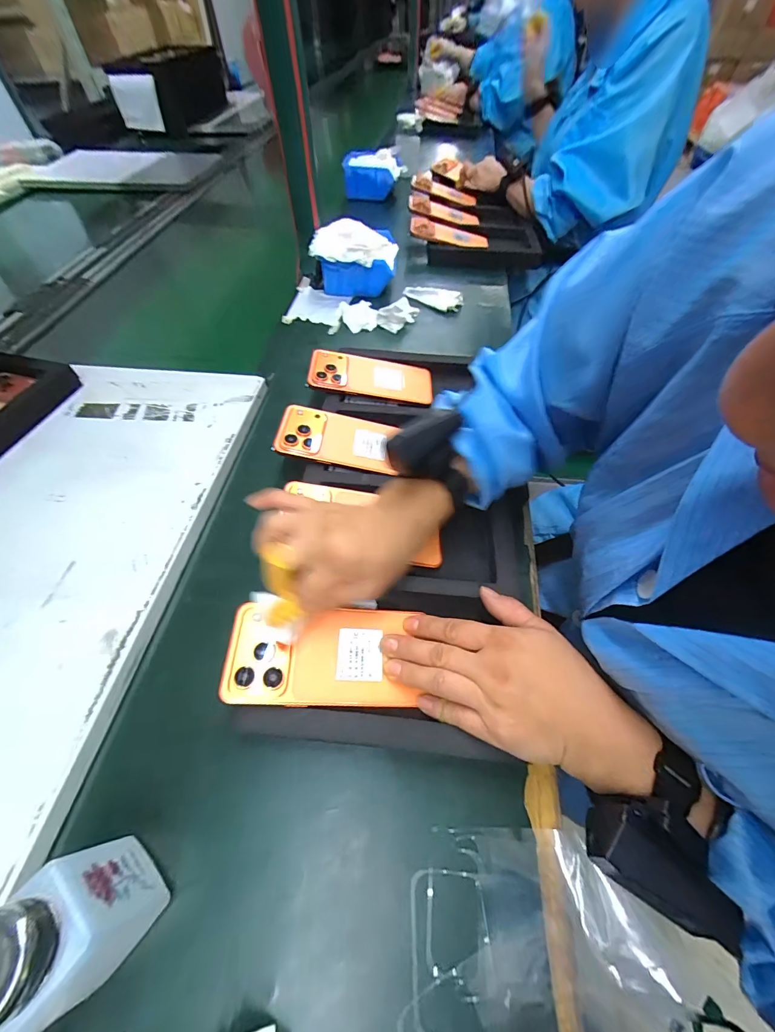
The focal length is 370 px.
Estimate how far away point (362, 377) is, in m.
0.498
